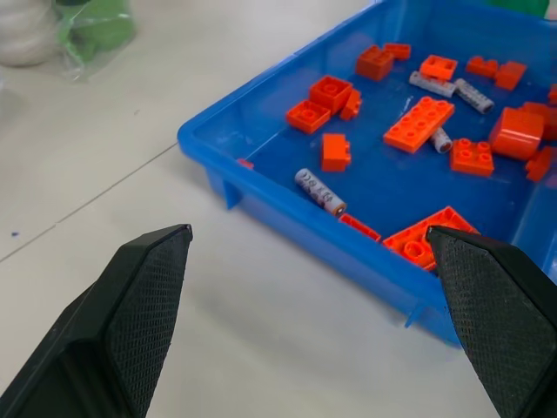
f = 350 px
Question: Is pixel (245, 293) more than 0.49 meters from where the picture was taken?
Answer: no

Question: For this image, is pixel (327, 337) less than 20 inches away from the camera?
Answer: yes

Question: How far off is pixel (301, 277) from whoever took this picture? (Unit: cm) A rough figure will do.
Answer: Roughly 23 centimeters from the viewpoint.

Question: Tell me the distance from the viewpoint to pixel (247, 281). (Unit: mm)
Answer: It's about 225 millimeters away.

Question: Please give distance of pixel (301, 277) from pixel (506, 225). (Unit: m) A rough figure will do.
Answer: ~0.15 meters

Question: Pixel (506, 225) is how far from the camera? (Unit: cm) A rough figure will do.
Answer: Estimated at 24 centimeters.

